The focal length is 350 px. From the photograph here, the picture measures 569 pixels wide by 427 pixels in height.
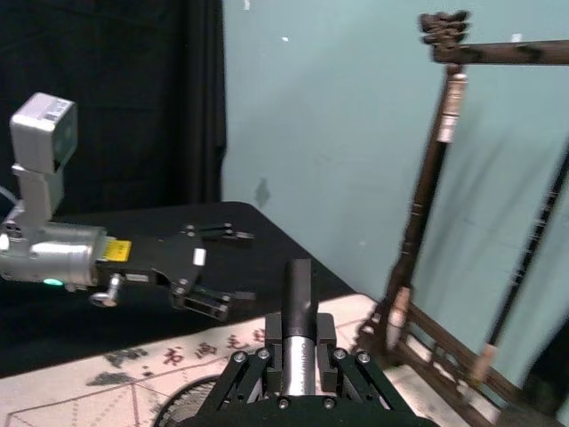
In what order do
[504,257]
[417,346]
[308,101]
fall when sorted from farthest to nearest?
[308,101]
[417,346]
[504,257]

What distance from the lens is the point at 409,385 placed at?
15.20 inches

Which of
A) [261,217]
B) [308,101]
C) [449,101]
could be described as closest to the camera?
[449,101]

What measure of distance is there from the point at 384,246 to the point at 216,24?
2.275 feet

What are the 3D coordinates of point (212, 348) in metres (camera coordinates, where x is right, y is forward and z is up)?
(-0.083, 0.416, -0.161)

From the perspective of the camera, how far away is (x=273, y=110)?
2.374 ft

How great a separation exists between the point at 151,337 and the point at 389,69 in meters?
0.458

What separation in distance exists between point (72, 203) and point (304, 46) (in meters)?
0.657

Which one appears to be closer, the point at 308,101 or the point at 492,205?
the point at 492,205

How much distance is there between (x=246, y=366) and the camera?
0.142 metres

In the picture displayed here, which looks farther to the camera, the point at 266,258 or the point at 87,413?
the point at 266,258

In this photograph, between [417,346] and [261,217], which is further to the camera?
[261,217]

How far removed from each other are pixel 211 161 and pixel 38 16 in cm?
46.3

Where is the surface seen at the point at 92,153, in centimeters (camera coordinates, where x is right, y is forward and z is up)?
(-45.8, 83.8, 14.5)

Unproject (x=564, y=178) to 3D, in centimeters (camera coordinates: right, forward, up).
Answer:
(17.4, 21.4, 2.2)

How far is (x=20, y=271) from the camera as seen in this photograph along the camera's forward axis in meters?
0.305

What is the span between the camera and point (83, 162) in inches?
32.75

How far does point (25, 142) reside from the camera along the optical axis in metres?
0.228

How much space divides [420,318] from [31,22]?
86.7cm

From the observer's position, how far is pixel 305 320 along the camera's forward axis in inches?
6.31

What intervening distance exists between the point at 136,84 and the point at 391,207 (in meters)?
0.690

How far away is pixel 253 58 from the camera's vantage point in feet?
2.516

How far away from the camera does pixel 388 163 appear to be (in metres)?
0.485
